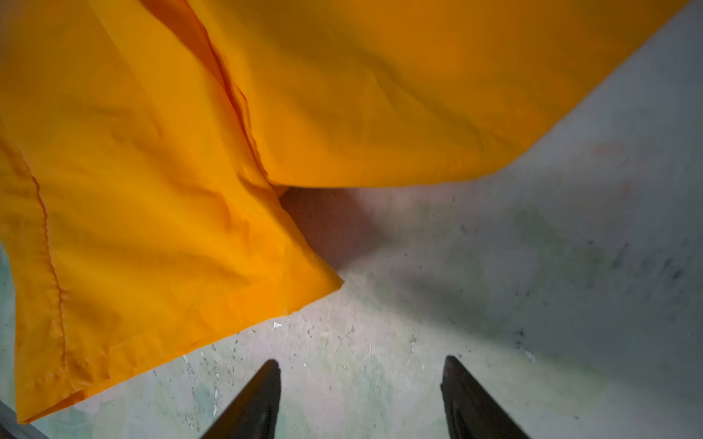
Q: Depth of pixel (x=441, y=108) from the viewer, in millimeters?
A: Close to 133 millimeters.
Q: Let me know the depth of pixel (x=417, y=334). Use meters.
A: About 0.145 meters.
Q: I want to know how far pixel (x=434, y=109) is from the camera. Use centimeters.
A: Close to 13.3 centimeters.
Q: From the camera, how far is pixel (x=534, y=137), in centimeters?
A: Estimated at 12.9 centimeters.
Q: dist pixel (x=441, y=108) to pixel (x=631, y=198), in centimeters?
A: It comes to 9.9 centimeters.
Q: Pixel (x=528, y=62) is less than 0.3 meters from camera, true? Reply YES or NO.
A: YES
